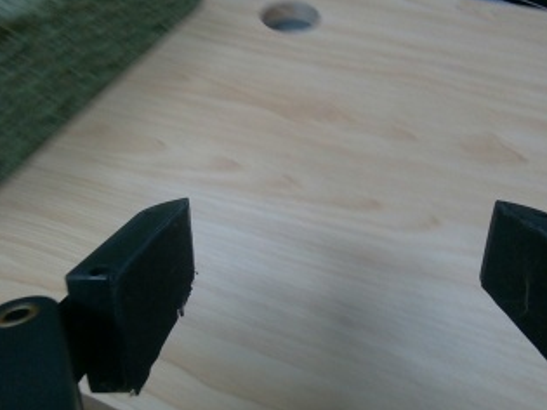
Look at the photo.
What's the depth of point (98, 306) in this frame? (in m)

0.065

what's the gap in depth from point (190, 337) to point (462, 33)
(in m)

0.117

Which one's further back, point (143, 58) or point (37, 174)?

point (143, 58)

how far is point (94, 63) from point (143, 58) in real life
(in m)

0.042

For this photo, is point (94, 63) or point (212, 350) closer to the camera?

point (212, 350)

